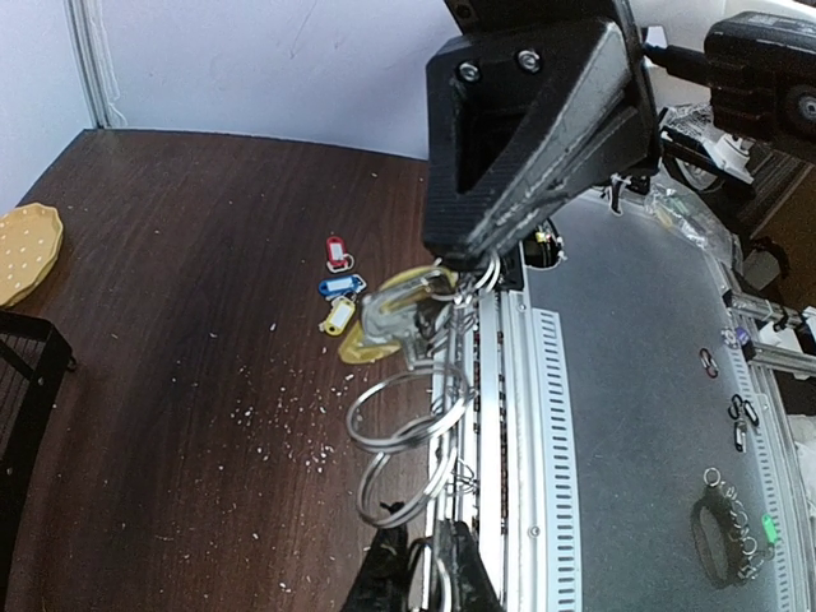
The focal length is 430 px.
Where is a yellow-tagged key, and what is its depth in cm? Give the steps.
Location: (344, 309)
Endpoints: (328, 335), (347, 298)
Size in the image = sqrt((347 - 328)^2 + (335 - 298)^2) = 42 px
Real size: about 4.8 cm
Depth = focal length * real size / size in the image = 430 * 4.8 / 42 = 49.1 cm
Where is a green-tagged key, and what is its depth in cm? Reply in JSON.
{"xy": [769, 525], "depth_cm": 41.3}
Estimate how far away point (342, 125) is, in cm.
68.8
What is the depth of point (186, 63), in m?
0.58
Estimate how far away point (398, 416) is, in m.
0.43
